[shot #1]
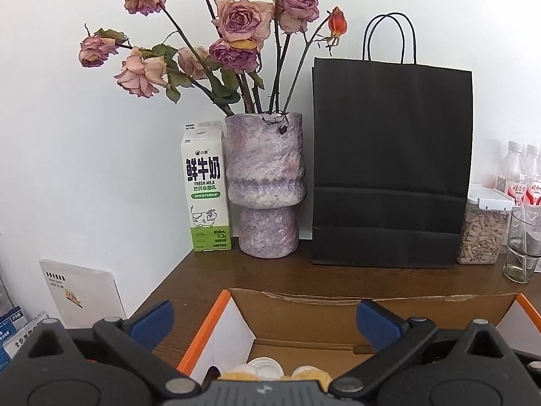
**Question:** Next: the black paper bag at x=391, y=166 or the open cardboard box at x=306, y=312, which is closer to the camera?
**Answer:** the open cardboard box

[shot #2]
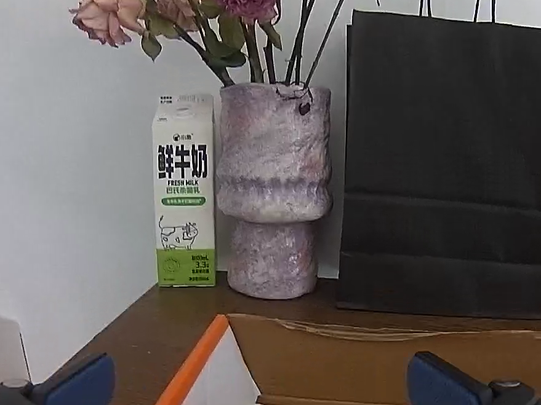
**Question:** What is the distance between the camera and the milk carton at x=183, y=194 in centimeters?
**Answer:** 53.9 centimetres

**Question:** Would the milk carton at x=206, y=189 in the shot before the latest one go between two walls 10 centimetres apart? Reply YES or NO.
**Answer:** YES

